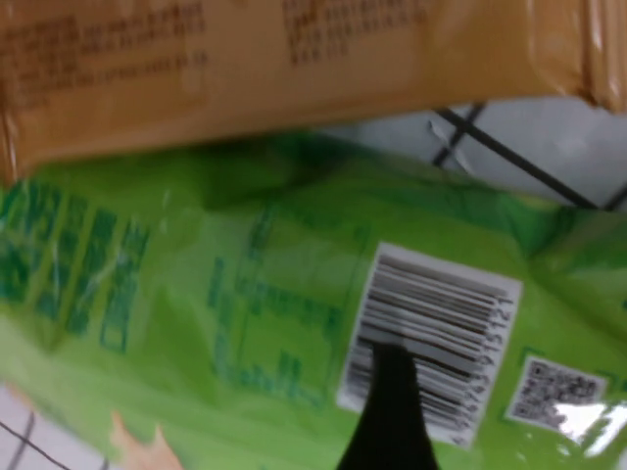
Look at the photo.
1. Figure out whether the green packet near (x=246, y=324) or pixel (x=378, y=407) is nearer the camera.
pixel (x=378, y=407)
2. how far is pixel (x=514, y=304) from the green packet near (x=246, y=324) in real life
0.055 m
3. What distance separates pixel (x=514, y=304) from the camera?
0.116 m
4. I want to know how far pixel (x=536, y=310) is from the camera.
0.116 m
